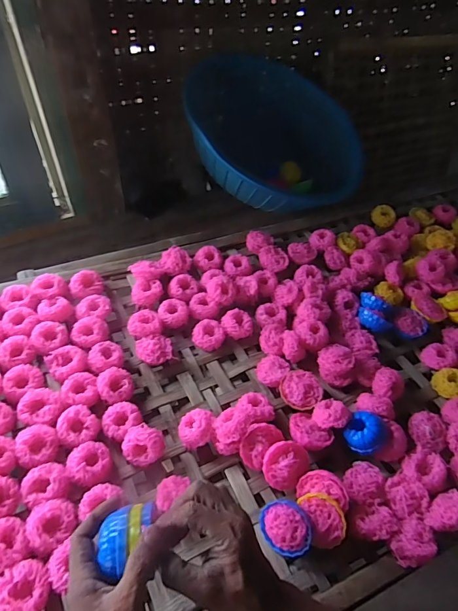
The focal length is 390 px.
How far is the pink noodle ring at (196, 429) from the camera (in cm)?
54.4
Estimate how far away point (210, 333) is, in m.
0.634
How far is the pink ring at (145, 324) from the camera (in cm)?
64.4
